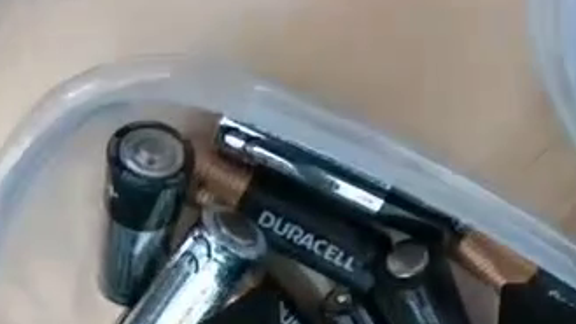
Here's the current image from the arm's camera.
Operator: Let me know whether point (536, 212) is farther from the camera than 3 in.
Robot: yes
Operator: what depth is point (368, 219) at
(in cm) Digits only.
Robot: 12.2
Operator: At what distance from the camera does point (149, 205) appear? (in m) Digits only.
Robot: 0.118
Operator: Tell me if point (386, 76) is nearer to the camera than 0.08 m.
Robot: no
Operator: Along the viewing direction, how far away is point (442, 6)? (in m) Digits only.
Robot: 0.118
